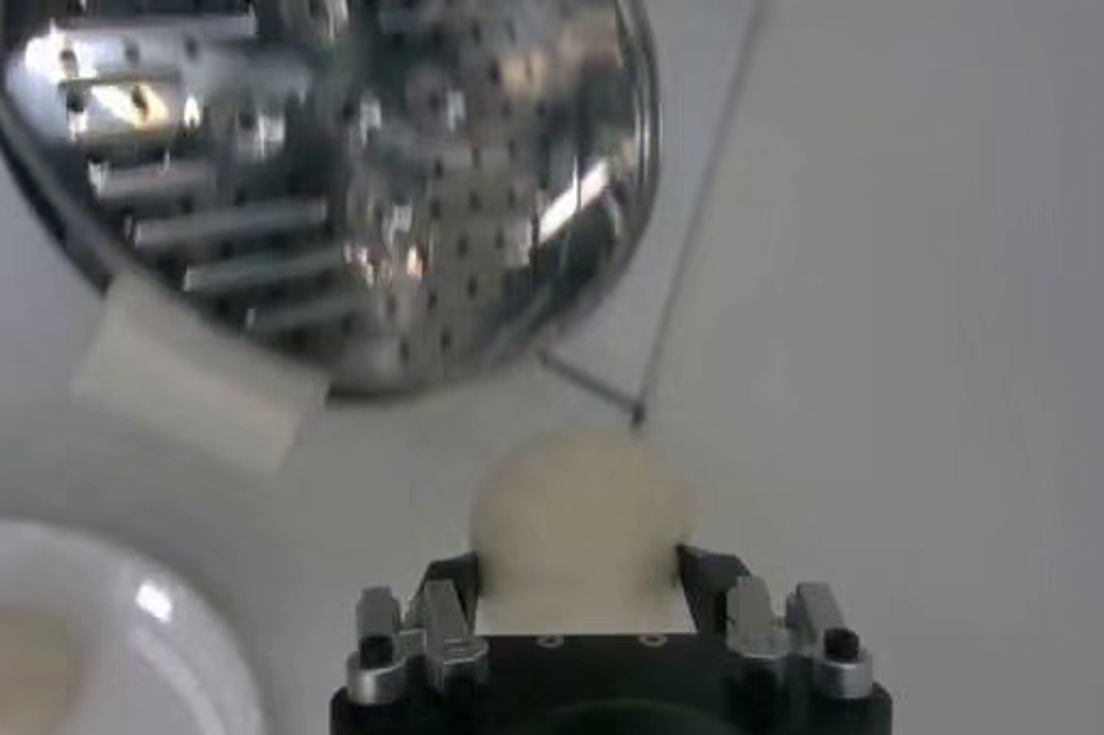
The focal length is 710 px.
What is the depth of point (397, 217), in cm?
36.9
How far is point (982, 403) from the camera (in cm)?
88.7
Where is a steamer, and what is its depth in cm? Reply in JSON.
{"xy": [322, 185], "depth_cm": 35.0}
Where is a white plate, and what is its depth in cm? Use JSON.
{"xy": [181, 688], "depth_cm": 41.5}
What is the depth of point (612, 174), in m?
0.387
